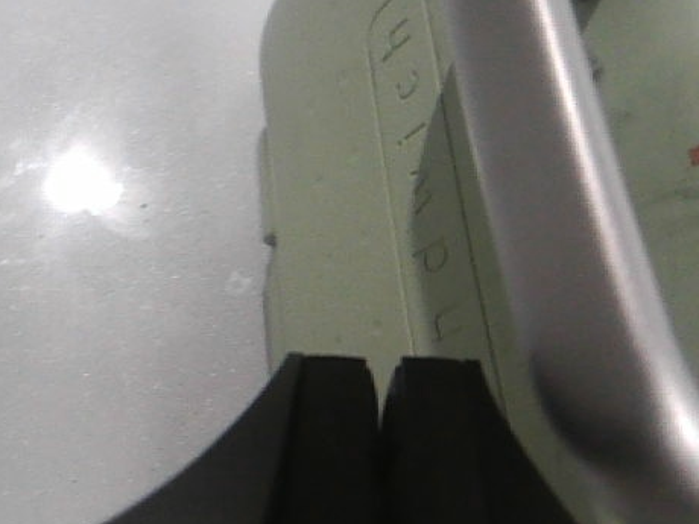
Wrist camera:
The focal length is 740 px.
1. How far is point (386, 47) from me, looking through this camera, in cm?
19.2 cm
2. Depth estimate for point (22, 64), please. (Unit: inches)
14.4 in
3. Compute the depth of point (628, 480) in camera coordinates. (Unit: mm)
93 mm
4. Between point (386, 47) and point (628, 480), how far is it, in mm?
132 mm
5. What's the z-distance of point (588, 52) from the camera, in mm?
138 mm
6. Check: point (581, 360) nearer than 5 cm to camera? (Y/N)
N
